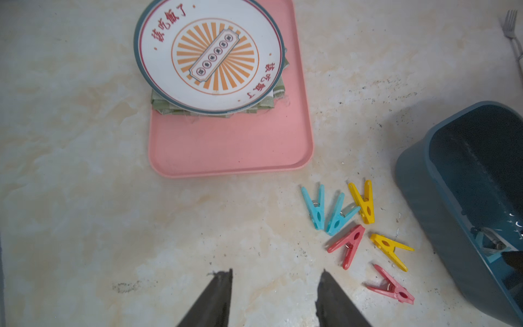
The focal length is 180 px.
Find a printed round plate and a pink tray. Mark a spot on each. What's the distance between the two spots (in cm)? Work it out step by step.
Printed round plate: at (209, 53), depth ≈ 26.6 cm
Pink tray: at (264, 141), depth ≈ 26.0 cm
Difference across the image ≈ 14.4 cm
Depth difference = 26.6 − 26.0 = 0.6 cm
Straight-line distance = √(difference across the image² + depth difference²) = √(14.4² + 0.6²) = 14.4 cm
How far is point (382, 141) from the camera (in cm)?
27.8
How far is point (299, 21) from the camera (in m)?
0.317
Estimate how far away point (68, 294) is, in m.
0.200
